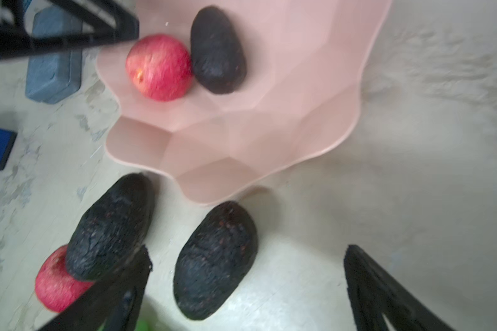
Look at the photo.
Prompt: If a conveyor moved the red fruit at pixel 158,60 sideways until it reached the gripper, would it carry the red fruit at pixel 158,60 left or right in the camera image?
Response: right

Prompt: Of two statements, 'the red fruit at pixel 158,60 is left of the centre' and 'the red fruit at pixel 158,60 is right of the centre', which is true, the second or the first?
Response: the first

